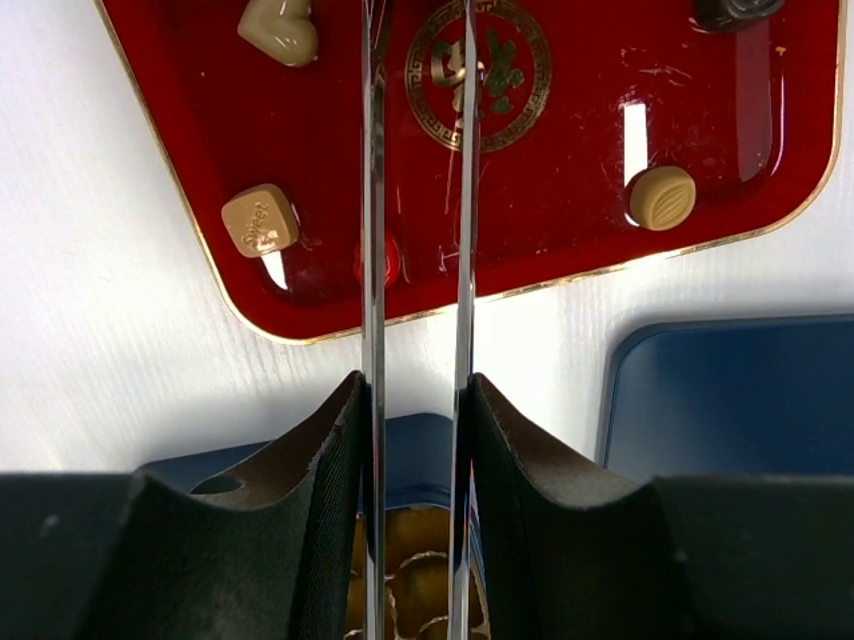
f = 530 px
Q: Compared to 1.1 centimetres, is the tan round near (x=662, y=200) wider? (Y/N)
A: Y
